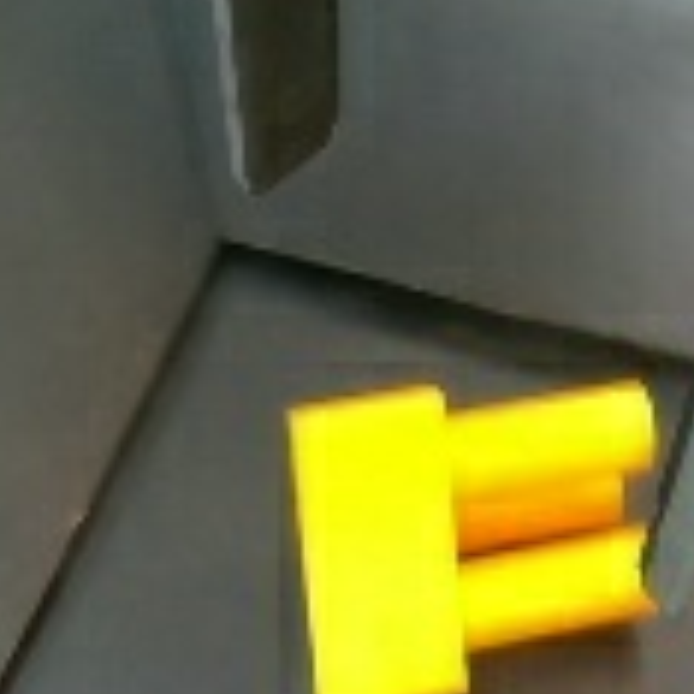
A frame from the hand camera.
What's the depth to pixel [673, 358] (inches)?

12.5 inches

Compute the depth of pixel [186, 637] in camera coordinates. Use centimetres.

28.7 centimetres

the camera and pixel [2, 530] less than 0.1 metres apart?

no

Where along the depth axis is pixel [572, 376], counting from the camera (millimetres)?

327 millimetres

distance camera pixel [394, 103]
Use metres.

0.348 metres

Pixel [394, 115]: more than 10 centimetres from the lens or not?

yes

